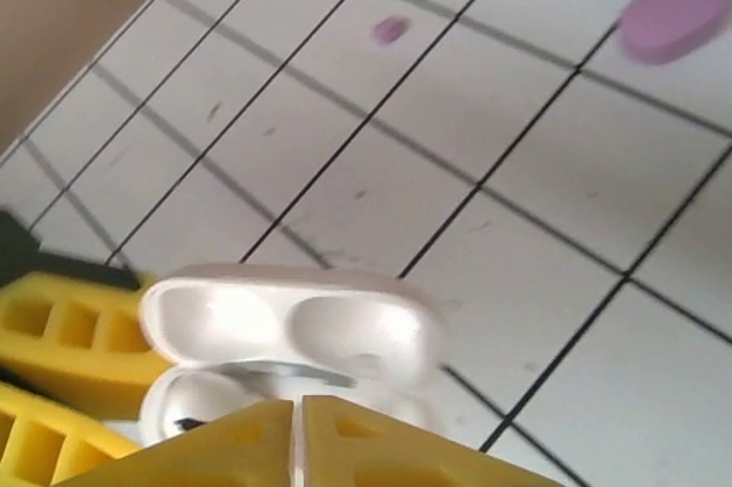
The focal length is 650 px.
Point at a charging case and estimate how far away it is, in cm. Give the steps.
Position in the image: (250, 333)
Edge pixels: (164, 355), (440, 341)
Size in the image = √((440 - 164)² + (355 - 341)²) = 276 px
Real size ≈ 5.6 cm
Depth = focal length × real size / size in the image = 650 × 5.6 / 276 = 13.2 cm
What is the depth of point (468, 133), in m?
0.427
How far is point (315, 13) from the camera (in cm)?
54.0
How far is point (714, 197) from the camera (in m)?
0.345
